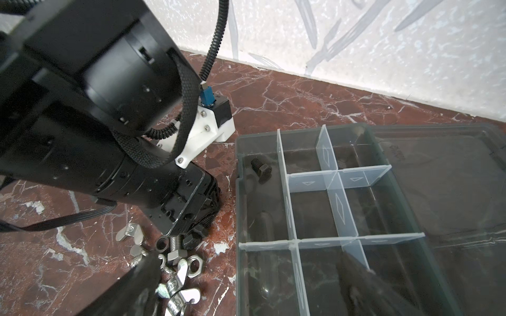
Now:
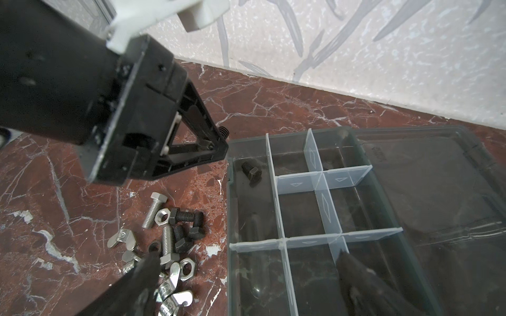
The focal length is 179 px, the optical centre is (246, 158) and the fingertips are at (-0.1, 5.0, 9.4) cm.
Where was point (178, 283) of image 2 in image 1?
[185, 280]
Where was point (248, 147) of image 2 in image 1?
[258, 143]
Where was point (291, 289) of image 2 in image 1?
[303, 292]
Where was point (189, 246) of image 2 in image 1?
[197, 243]
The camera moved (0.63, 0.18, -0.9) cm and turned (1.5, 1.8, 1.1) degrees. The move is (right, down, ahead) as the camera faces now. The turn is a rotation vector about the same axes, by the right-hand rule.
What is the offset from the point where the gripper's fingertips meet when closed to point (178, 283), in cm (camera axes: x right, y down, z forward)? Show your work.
Match in image 1: (185, 280)
Lens distortion: small
With the camera's turn undone = (185, 280) rotated by (-1.5, -1.8, -1.1) degrees = (180, 290)
Disparity in y = 290 − 283 = 7 px, too small to triangulate
Estimated depth ≈ 22.3 cm
Right of the camera ≈ -8.5 cm
Down from the camera ≈ 14.6 cm
Offset = (right, down, depth) − fingertips = (-8.5, 14.6, 22.3) − (-0.1, 5.0, 9.4) = (-8.4, 9.6, 12.9) cm
Between the fingers? no
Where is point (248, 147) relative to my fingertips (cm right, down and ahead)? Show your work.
Match in image 1: (258, 143)
Lens distortion: small
With the camera's turn undone = (258, 143) rotated by (-1.5, -1.8, -1.1) degrees = (252, 148)
Disparity in x = 252 − 248 = 4 px, too small to triangulate
Estimated depth ≈ 30.3 cm
Right of the camera = (x − centre x) × depth / focal length = (248 − 246) × 30.3 / 179 = 0.3 cm
Down from the camera = (y − centre y) × depth / focal length = (147 − 158) × 30.3 / 179 = -1.9 cm
Offset = (right, down, depth) − fingertips = (0.3, -1.9, 30.3) − (-0.1, 5.0, 9.4) = (0.4, -6.9, 20.9) cm
Between the fingers? no
